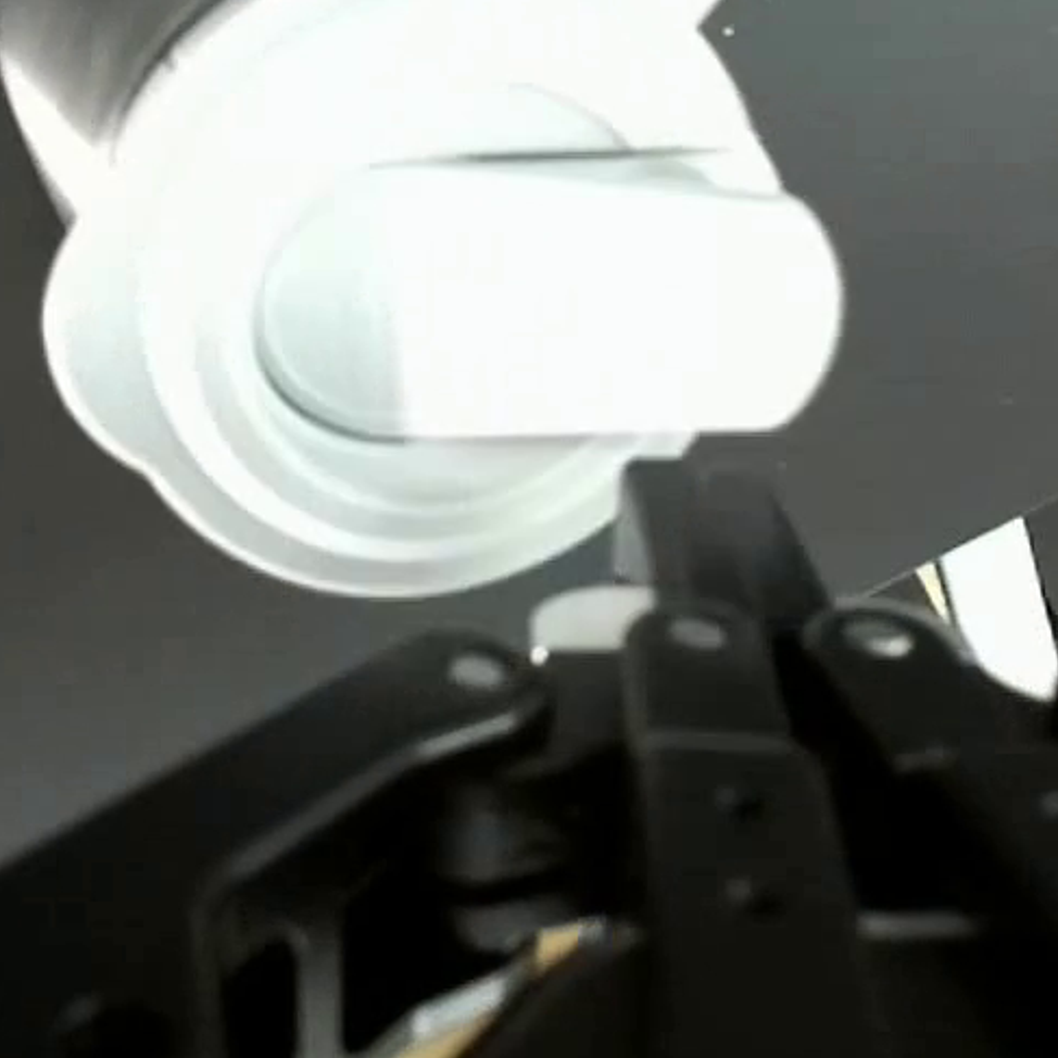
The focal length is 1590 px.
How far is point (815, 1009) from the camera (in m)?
0.079
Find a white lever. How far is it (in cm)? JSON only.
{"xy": [505, 298], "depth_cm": 18.7}
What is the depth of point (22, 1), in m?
0.362
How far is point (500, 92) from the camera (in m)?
0.186
